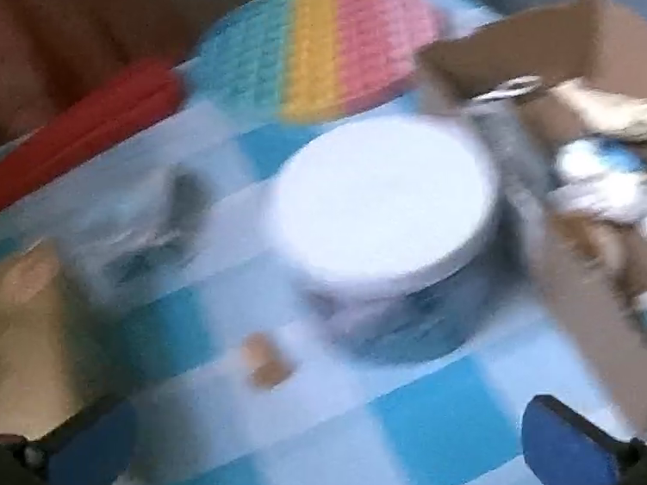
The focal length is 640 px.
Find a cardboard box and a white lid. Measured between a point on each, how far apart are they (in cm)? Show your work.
Cardboard box: pixel (593, 38), depth ≈ 37.4 cm
White lid: pixel (382, 205), depth ≈ 27.1 cm
Offset in the image plane ≈ 18.9 cm
Depth offset = 37.4 - 27.1 = 10.3 cm
Total distance = √(offset in the image plane² + depth offset²) = √(18.9² + 10.3²) = 21.5 cm
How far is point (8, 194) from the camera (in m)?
0.438
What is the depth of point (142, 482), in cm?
27.9
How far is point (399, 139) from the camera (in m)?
0.295
